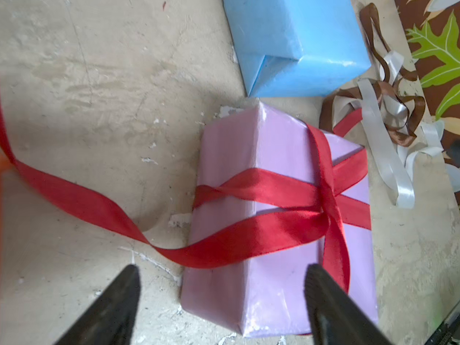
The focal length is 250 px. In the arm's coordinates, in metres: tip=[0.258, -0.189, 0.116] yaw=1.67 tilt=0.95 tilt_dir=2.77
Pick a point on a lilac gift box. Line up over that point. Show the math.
Lilac gift box: at (248, 295)
Spot straight below the gripper: (149, 258)
Error right in the image ≈ 0.034 m
Error up in the image ≈ -0.013 m
Image right, in the arm's axes = (cos(yaw), sin(yaw)) = (cos(1.67), sin(1.67)) = (-0.099, 0.995)
Image up, in the arm's axes = (-sin(yaw), cos(yaw)) = (-0.995, -0.099)
Move = error right * image right + error up * image up = 0.034 * (-0.099, 0.995) + (-0.013) * (-0.995, -0.099) = (0.010, 0.035) m
New position = tip + move = (0.258, -0.189) + (0.010, 0.035) = (0.268, -0.154) m
Distance to move = sqrt(0.010^2 + 0.035^2) = 0.036 m
Lined up before moving (within 0.02 m)? 0.036 >= 0.02, so no
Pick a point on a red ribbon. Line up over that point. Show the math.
Red ribbon: at (312, 216)
Spot straight below the gripper: (149, 258)
Error right in the image ≈ 0.078 m
Error up in the image ≈ 0.025 m
Image right, in the arm's axes = (cos(yaw), sin(yaw)) = (cos(1.67), sin(1.67)) = (-0.099, 0.995)
Image up, in the arm's axes = (-sin(yaw), cos(yaw)) = (-0.995, -0.099)
Move = error right * image right + error up * image up = 0.078 * (-0.099, 0.995) + 0.025 * (-0.995, -0.099) = (-0.033, 0.075) m
New position = tip + move = (0.258, -0.189) + (-0.033, 0.075) = (0.225, -0.114) m
Distance to move = sqrt((-0.033)^2 + 0.075^2) = 0.082 m
Lined up before moving (within 0.02 m)? 0.082 >= 0.02, so no
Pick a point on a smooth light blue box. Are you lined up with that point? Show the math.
Smooth light blue box: at (302, 52)
Spot straight below the gripper: (149, 258)
Error right in the image ≈ 0.092 m
Error up in the image ≈ 0.153 m
Image right, in the arm's axes = (cos(yaw), sin(yaw)) = (cos(1.67), sin(1.67)) = (-0.099, 0.995)
Image up, in the arm's axes = (-sin(yaw), cos(yaw)) = (-0.995, -0.099)
Move = error right * image right + error up * image up = 0.092 * (-0.099, 0.995) + 0.153 * (-0.995, -0.099) = (-0.161, 0.076) m
New position = tip + move = (0.258, -0.189) + (-0.161, 0.076) = (0.097, -0.113) m
Distance to move = sqrt((-0.161)^2 + 0.076^2) = 0.178 m
Lined up (within 0.02 m)? 0.178 >= 0.02, so no
